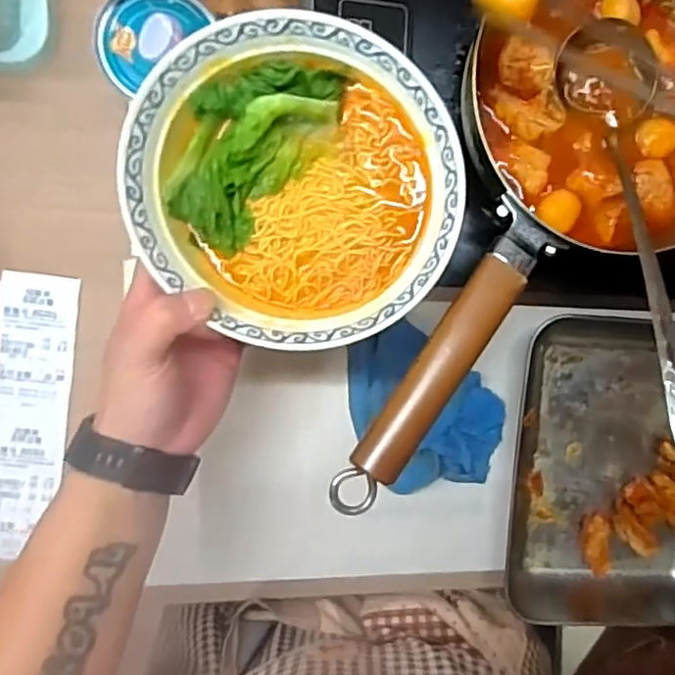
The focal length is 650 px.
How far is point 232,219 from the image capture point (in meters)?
0.404

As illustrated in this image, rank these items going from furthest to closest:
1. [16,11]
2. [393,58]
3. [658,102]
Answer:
[16,11], [658,102], [393,58]

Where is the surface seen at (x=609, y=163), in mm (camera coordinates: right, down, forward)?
(197, -126, 437)

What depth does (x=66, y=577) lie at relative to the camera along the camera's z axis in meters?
0.383

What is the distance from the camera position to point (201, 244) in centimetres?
41.0

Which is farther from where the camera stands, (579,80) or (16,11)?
(16,11)

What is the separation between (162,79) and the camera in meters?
0.380

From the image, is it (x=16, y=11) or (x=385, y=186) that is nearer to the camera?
(x=385, y=186)

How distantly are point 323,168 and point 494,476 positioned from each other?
11.87 inches

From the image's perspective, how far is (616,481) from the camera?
53.5 centimetres

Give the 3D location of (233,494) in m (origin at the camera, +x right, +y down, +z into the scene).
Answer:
(-0.078, 0.127, 0.548)

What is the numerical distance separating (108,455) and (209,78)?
22.1 cm

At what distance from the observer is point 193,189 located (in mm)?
400

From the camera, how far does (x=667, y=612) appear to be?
54.3cm

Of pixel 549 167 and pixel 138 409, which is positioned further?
pixel 549 167

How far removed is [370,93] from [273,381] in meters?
0.239

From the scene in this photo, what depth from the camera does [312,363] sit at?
1.759 ft

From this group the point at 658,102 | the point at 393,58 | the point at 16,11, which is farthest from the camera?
the point at 16,11

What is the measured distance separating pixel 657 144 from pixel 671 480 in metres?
0.289

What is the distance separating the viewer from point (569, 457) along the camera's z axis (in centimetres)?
53.8

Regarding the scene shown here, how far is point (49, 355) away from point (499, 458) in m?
0.375

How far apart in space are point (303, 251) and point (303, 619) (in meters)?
0.311

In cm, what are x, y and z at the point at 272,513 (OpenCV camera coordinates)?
(-4.8, 14.5, 54.9)
